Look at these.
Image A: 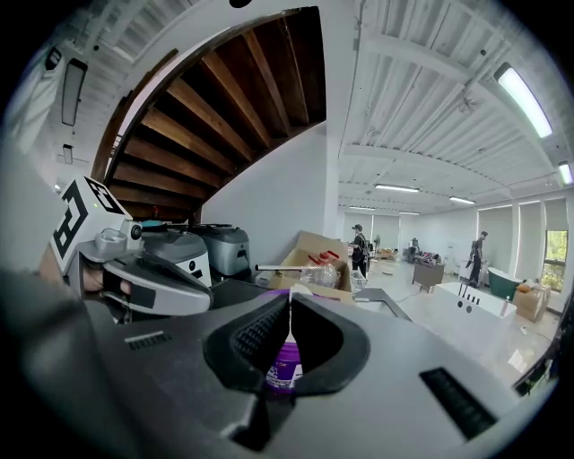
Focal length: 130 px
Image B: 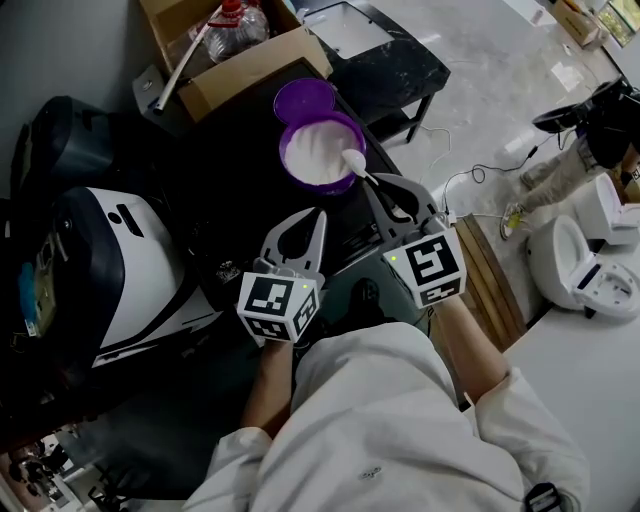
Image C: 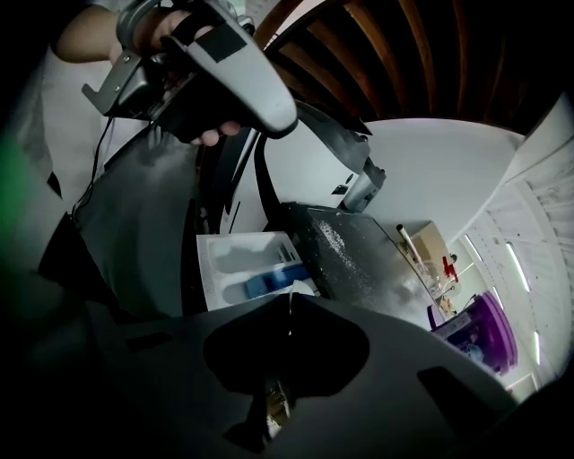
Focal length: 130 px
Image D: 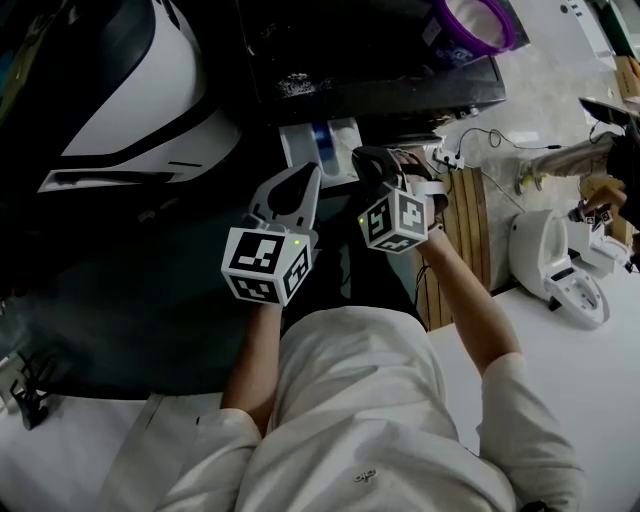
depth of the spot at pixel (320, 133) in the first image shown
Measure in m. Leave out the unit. 1.46
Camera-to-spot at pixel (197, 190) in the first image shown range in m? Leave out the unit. 1.55
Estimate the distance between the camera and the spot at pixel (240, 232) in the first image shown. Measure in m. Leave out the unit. 1.30
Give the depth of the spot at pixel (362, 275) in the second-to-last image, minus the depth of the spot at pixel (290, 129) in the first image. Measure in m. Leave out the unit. -1.20
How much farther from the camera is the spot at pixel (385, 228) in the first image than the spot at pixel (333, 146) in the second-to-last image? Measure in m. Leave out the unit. 4.11
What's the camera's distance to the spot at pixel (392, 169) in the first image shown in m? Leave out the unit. 2.45
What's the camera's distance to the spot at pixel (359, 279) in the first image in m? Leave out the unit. 1.76
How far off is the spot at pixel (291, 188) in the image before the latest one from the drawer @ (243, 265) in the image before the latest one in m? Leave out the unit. 0.35
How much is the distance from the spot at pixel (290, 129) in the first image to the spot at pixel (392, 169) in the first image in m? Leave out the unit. 2.48
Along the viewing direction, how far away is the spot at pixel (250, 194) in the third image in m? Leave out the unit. 0.55
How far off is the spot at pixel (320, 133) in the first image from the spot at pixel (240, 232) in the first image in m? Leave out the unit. 1.51
